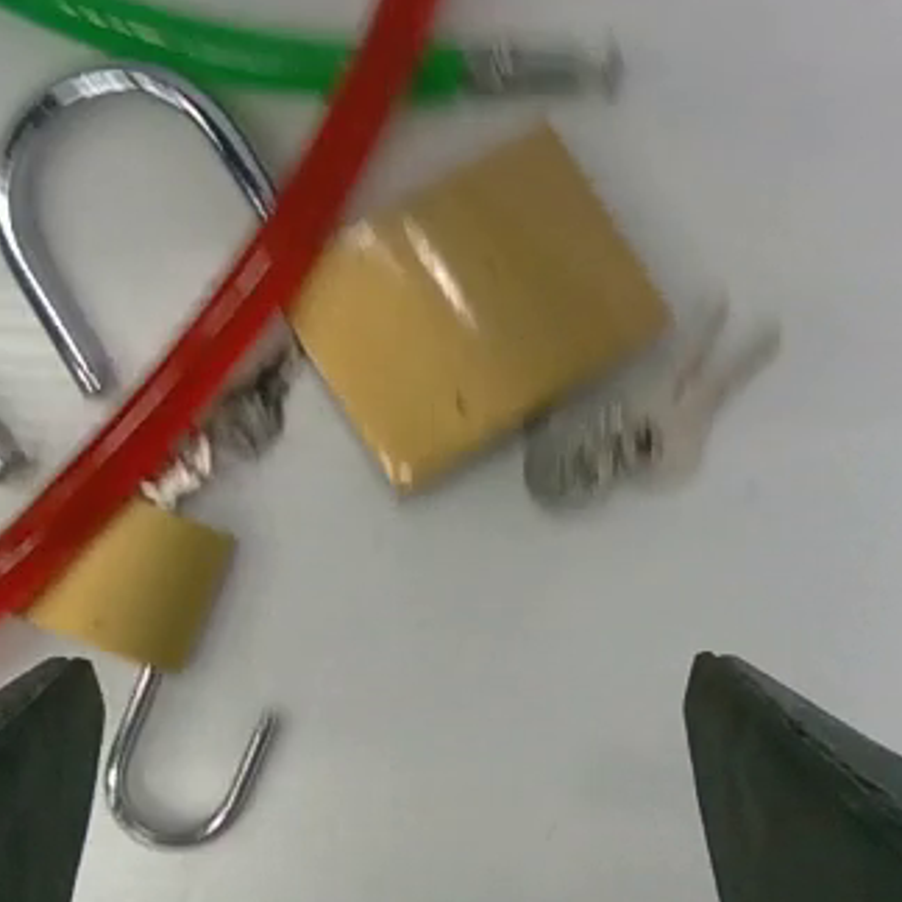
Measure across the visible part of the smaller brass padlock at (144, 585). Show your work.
Actual span ≈ 2.8 cm
Endpoints: (78, 558), (209, 612)
Span in the image = √((209 - 78)² + (612 - 558)²) = 142 px
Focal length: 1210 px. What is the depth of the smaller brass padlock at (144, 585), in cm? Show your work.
Depth = focal length × actual span / span in the image = 1210 × 2.8 / 142 = 23.9 cm
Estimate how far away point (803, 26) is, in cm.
25.8
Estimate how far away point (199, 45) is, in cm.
24.3
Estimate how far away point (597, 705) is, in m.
0.255
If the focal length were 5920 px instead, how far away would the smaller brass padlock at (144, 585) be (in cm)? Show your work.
Depth = focal length × actual span / span in the image = 5920 × 2.8 / 142 = 116.7 cm
